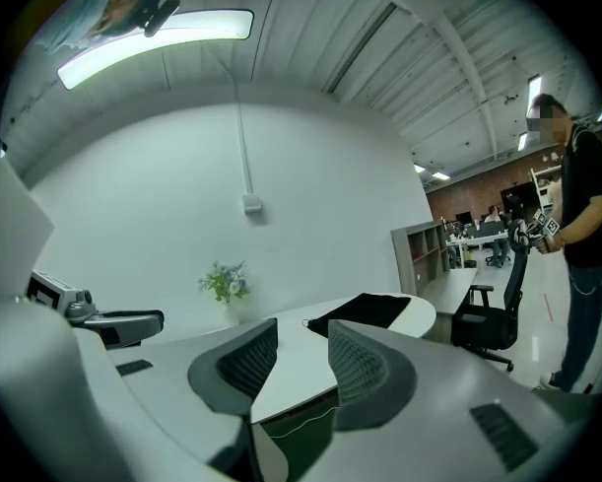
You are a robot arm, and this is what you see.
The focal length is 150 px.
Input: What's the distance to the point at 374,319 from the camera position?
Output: 43.7 cm
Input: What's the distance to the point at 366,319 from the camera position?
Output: 45.4 cm
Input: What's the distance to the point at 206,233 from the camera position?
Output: 66.8 cm
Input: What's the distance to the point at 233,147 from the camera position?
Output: 77.6 cm
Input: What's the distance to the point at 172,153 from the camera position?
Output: 63.7 cm
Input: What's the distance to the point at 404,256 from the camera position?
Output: 106.3 cm
